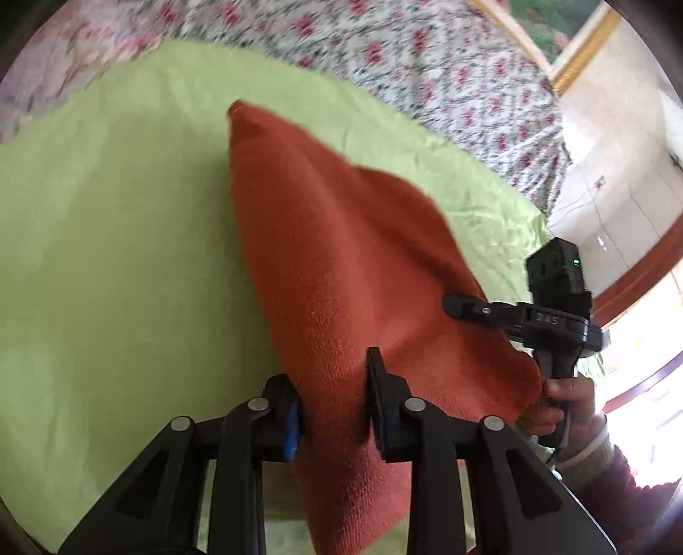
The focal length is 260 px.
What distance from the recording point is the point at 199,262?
164 mm

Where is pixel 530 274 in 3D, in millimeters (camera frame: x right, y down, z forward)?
(146, -8, 159)

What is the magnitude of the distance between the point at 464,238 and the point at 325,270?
341 millimetres

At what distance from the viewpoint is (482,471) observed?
49 mm

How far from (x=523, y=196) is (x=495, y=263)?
1.757 ft

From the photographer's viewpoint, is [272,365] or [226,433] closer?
[226,433]

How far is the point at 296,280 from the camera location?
0.11m

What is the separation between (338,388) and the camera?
0.09 metres

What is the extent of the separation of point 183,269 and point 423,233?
0.19 m

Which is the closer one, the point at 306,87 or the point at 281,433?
the point at 281,433

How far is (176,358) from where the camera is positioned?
0.417 ft

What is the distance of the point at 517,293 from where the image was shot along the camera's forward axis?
344 millimetres

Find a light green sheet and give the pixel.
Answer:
(106, 255)

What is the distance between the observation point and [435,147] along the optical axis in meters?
0.48

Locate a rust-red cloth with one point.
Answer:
[342, 255]

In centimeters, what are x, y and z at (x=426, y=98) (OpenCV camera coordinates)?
(19.5, -40.2, 43.8)

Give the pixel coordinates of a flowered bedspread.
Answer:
(383, 43)

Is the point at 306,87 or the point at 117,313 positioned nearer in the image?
the point at 117,313

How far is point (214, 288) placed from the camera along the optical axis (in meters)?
0.16

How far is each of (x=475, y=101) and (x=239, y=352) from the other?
26.97 inches
